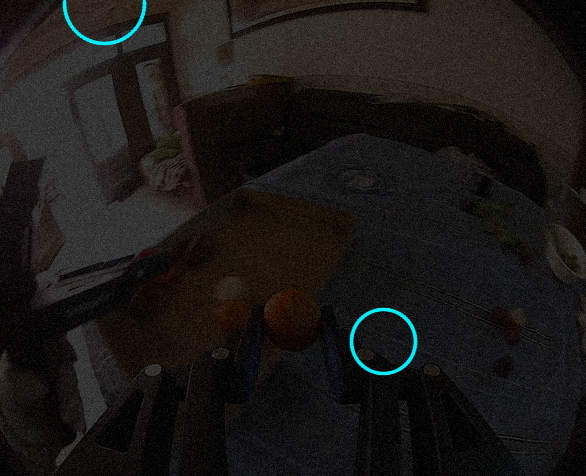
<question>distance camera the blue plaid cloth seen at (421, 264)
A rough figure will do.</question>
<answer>Around 10 inches.</answer>
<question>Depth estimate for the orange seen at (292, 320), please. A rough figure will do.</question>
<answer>Around 4 inches.</answer>
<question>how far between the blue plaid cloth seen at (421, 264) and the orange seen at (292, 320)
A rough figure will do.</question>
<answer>Around 9 inches.</answer>
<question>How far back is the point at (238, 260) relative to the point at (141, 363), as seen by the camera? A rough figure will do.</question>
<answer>Around 4 inches.</answer>
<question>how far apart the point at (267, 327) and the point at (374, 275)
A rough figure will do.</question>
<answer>Around 7 inches.</answer>
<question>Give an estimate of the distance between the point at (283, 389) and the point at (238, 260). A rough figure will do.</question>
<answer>Around 6 inches.</answer>
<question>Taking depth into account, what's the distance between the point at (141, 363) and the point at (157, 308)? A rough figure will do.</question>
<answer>Around 3 inches.</answer>
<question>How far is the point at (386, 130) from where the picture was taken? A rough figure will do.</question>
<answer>Around 44 inches.</answer>
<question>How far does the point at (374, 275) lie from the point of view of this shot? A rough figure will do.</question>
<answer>Around 10 inches.</answer>
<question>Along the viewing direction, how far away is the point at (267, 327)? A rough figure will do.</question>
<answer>Around 4 inches.</answer>
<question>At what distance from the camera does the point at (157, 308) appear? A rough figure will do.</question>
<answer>Around 9 inches.</answer>
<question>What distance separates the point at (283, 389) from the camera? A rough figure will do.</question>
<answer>Around 7 inches.</answer>
